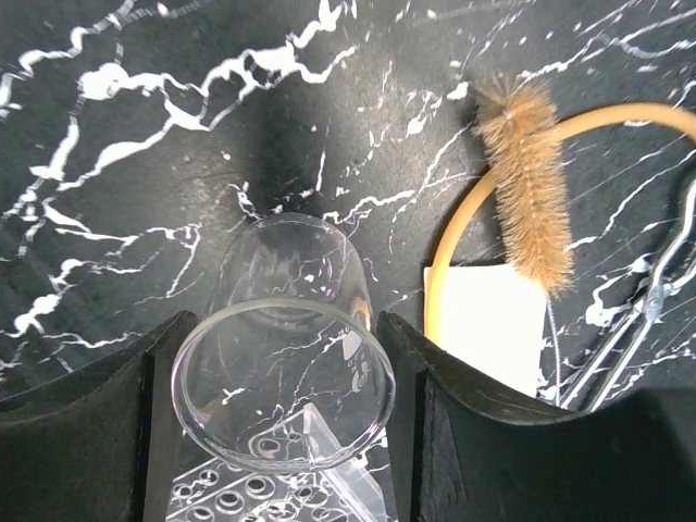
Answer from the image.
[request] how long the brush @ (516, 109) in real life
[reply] Around 8.8 centimetres, longest side.
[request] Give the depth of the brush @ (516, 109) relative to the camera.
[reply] Looks like 17.4 centimetres.
